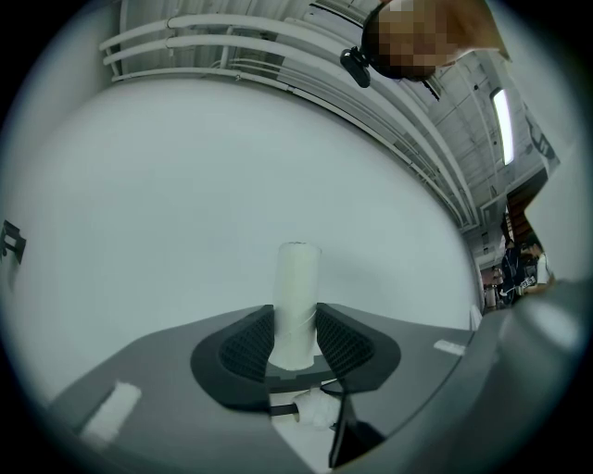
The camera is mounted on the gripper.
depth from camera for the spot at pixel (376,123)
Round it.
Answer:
about 38 in
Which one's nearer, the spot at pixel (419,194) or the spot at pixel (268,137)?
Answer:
the spot at pixel (268,137)
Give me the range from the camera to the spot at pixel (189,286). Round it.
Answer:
about 9 in
